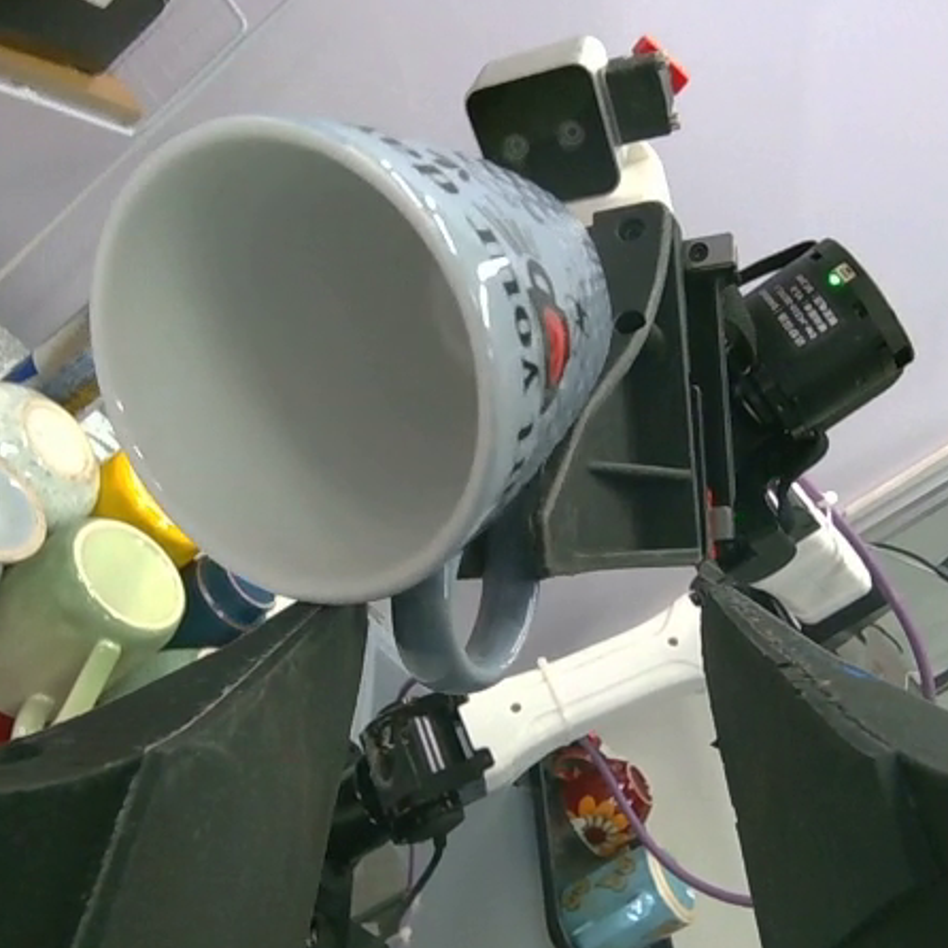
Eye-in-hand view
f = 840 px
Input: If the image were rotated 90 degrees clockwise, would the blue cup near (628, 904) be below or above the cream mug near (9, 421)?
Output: below
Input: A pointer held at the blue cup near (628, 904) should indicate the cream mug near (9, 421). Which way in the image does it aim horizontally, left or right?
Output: left
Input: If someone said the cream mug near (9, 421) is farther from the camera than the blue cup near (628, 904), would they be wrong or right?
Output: wrong
